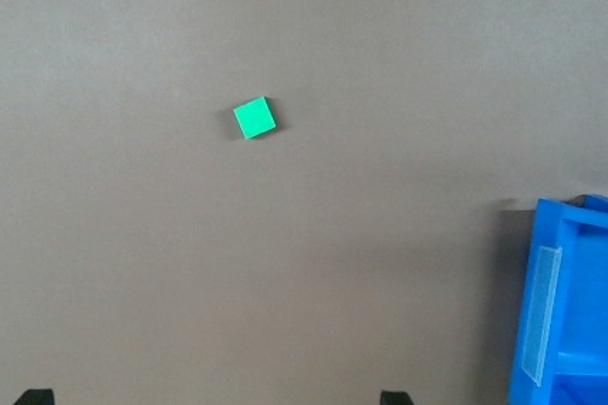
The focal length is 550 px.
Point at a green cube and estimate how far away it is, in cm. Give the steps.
Position in the image: (254, 117)
Edges: (239, 126), (270, 111)
Apparent size = sqrt((270 - 239)^2 + (126 - 111)^2) = 34 px
True size ≈ 3.6 cm
Depth = focal length * true size / apparent size = 550 * 3.6 / 34 = 58.2 cm
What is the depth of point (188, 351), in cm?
67.9
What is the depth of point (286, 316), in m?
0.662
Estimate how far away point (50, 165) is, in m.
0.639
